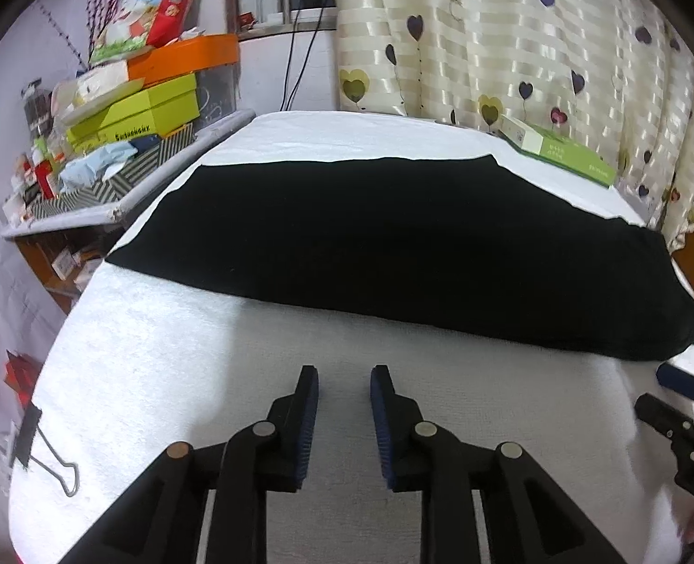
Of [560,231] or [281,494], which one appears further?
[560,231]

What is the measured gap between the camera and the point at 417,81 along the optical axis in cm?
48.7

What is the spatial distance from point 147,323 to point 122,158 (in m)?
0.349

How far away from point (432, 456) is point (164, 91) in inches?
21.93

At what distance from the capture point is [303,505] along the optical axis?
0.278 ft

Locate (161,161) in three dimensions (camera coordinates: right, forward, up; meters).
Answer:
(-0.288, 0.352, 0.195)

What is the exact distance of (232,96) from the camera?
55.7 cm

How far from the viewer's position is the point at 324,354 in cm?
13.3

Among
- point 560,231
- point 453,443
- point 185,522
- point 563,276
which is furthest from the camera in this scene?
point 560,231

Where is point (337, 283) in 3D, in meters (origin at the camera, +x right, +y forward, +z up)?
(-0.005, 0.158, -0.001)

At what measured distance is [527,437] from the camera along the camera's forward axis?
10.1cm

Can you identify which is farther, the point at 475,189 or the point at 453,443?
the point at 475,189

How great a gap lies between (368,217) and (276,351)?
0.380ft

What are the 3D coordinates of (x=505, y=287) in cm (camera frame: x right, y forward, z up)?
(9.7, 15.6, -0.2)

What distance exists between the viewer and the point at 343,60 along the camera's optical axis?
16.91 inches

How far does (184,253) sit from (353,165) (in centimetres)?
17.5

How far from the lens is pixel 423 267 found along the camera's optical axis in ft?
0.546

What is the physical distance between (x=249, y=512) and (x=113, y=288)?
0.640ft

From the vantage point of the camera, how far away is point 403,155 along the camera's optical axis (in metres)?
0.314

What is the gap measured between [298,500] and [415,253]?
0.149 metres

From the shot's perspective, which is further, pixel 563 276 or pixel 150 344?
pixel 563 276

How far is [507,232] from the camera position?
0.195 metres

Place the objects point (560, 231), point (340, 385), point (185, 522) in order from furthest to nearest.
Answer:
point (560, 231) > point (340, 385) > point (185, 522)
